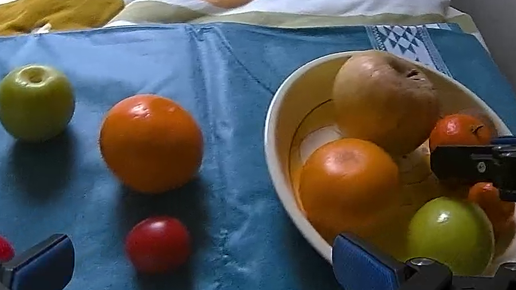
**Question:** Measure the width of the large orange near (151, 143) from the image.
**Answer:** 0.058 metres

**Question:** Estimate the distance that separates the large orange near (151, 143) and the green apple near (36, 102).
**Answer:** 0.081 metres

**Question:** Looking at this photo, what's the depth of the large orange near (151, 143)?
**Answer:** 0.229 metres

